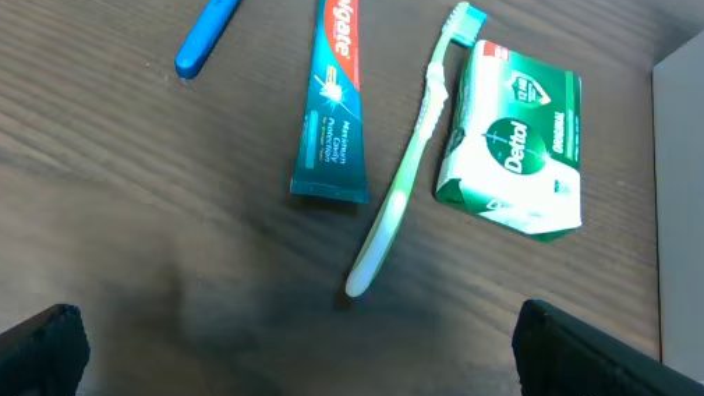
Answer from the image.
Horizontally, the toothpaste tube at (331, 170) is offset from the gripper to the right.
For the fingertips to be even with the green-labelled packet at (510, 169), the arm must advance 10 cm.
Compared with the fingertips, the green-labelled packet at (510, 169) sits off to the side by 9 cm to the right.
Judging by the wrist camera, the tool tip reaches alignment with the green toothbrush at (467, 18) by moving up.
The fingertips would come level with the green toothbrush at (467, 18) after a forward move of 19 cm.
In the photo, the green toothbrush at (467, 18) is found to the right of the gripper.
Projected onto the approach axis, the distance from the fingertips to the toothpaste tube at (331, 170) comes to 10 cm.
